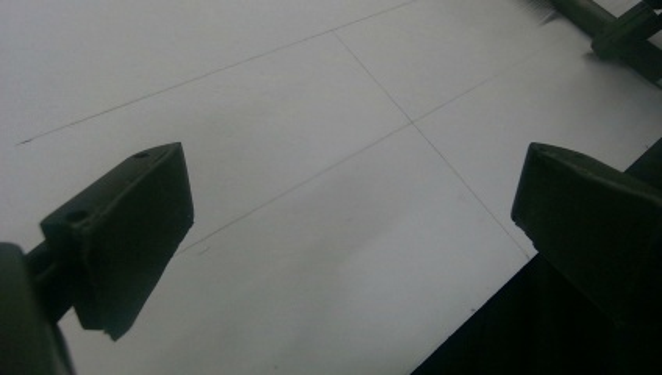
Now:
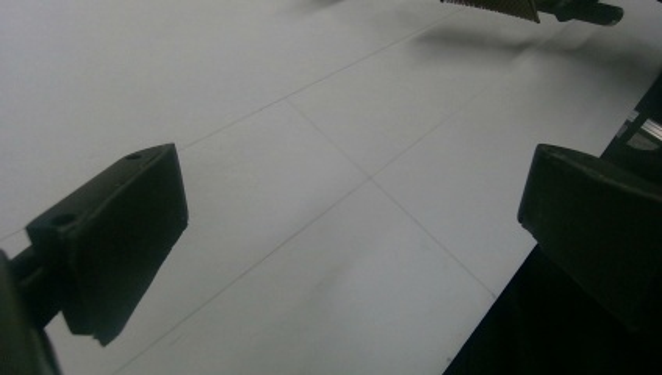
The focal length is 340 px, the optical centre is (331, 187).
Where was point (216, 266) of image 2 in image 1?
[248, 187]
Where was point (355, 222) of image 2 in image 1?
[392, 164]
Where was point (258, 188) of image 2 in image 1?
[296, 117]
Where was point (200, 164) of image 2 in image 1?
[240, 86]
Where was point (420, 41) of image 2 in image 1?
out of view
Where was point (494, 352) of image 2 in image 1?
[520, 310]
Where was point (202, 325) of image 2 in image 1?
[230, 241]
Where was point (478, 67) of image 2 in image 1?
[542, 24]
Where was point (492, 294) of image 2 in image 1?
[525, 255]
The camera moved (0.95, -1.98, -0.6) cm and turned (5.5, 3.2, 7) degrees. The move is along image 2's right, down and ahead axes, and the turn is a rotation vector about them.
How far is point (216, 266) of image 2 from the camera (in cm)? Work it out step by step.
Match in image 1: (248, 187)
Lens distortion: small
Corrected for the turn = (248, 187) rotated by (-5.5, -3.2, -7) degrees = (230, 231)
Shift in y = 231 - 266 = -35 px
Pixels from centre = 231 - 187 = 44 px
Depth = (focal length * move down - pixels from centre * move ahead) / shift = (340 * (-1.98) - 44 * (-0.6)) / (-35) = (-673.2 - (-26.4)) / (-35) = -646.8 / (-35) = 18.5 cm
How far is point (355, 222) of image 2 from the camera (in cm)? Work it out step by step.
Match in image 1: (392, 164)
Lens distortion: small
Corrected for the turn = (392, 164) rotated by (-5.5, -3.2, -7) degrees = (371, 191)
Shift in y = 191 - 222 = -31 px
Pixels from centre = 191 - 187 = 4 px
Depth = (focal length * move down - pixels from centre * move ahead) / shift = (340 * (-1.98) - 4 * (-0.6)) / (-31) = (-673.2 - (-2.4)) / (-31) = -670.8 / (-31) = 21.6 cm
